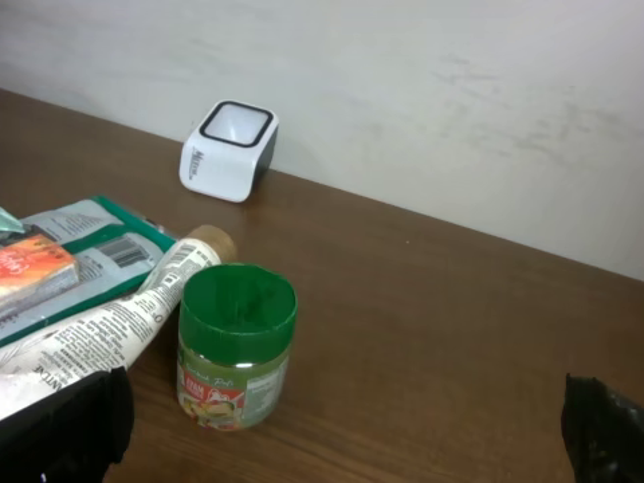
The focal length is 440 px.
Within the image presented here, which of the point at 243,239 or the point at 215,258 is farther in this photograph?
the point at 243,239

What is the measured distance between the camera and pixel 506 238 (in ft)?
2.014

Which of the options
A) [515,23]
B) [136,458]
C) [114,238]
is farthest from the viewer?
[515,23]

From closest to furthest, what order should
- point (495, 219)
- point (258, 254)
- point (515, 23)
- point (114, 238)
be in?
1. point (114, 238)
2. point (258, 254)
3. point (515, 23)
4. point (495, 219)

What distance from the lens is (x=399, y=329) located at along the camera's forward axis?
1.284ft

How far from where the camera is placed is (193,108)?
0.645 m

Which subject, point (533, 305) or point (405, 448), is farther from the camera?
point (533, 305)

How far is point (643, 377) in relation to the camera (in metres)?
0.405

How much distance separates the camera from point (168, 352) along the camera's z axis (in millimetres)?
316

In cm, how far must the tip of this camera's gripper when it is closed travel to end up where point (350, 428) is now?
21.6

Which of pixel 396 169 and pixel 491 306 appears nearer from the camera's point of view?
pixel 491 306

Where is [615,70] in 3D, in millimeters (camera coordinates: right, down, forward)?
(343, -200, 492)

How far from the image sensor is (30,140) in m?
0.569

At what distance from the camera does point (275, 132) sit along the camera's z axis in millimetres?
568

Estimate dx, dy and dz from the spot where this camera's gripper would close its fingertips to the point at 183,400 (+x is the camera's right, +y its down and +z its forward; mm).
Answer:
(-88, 63, 176)

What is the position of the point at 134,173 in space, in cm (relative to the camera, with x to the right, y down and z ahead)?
(-23.2, -8.4, 54.8)

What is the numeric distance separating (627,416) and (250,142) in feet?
1.652

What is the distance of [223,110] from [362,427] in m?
0.432

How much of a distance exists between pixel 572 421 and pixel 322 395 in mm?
239

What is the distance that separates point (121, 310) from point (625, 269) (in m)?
0.634

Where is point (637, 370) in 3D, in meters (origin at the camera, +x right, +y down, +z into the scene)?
(0.309, 0.127, 0.412)

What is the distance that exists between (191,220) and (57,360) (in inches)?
9.96

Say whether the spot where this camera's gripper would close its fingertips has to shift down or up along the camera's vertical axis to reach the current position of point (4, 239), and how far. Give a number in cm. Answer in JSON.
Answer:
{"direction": "up", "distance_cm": 3.6}

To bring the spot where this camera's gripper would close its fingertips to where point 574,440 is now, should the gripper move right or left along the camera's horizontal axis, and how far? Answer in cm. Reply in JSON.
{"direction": "right", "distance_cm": 4.9}

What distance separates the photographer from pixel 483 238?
0.601 metres

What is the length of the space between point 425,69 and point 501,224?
238 millimetres

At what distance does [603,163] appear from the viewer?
539 millimetres
